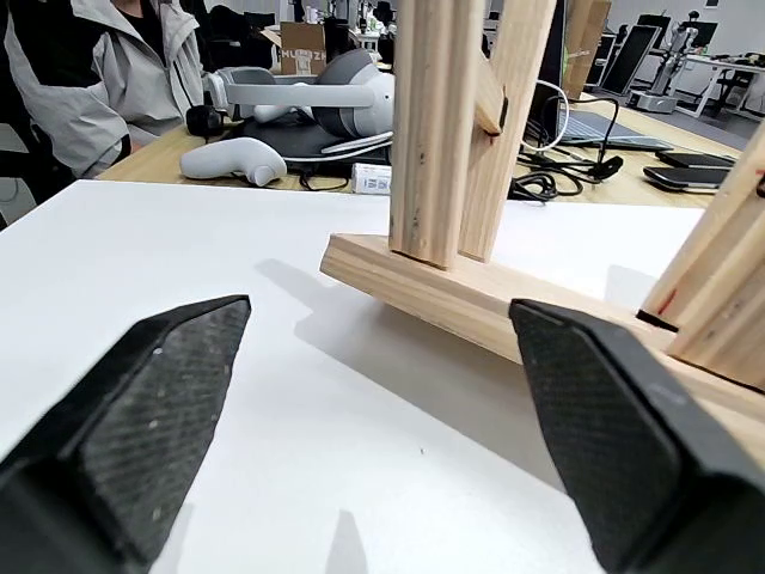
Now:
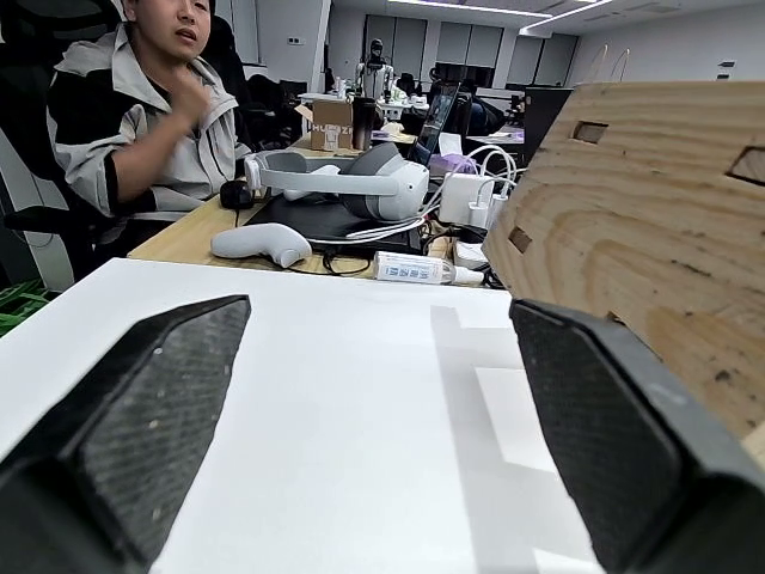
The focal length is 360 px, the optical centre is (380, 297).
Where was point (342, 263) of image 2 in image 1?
[320, 182]
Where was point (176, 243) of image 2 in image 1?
[143, 167]
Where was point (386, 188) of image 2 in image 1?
[361, 98]
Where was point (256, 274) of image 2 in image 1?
[229, 192]
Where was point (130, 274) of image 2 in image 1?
[95, 196]
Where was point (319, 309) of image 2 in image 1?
[297, 220]
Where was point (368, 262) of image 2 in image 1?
[347, 180]
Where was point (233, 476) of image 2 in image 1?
hidden
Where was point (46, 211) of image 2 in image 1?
[6, 155]
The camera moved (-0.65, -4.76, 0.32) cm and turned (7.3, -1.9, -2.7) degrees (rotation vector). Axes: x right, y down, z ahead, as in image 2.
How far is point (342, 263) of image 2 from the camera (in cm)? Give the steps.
Same point in image 1: (320, 182)
Lens distortion: small
With the camera's turn undone = (320, 182) rotated by (-7.3, 1.9, 2.7) degrees = (338, 229)
Disparity in y = 229 - 263 = -34 px
Pixels from centre = 229 - 297 = -68 px
Depth = (focal length × move down - pixels from centre × move ahead) / disparity = (360 × (-4.76) - (-68) × 0.32) / (-34) = (-1713.6 - (-21.76)) / (-34) = -1691.84 / (-34) = 49.8 cm
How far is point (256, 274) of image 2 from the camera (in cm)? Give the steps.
Same point in image 1: (229, 192)
Lens distortion: small
With the camera's turn undone = (229, 192) rotated by (-7.3, 1.9, 2.7) degrees = (251, 235)
Disparity in y = 235 - 274 = -39 px
Pixels from centre = 235 - 297 = -62 px
Depth = (focal length × move down - pixels from centre × move ahead) / disparity = (360 × (-4.76) - (-62) × 0.32) / (-39) = (-1713.6 - (-19.84)) / (-39) = -1693.76 / (-39) = 43.4 cm
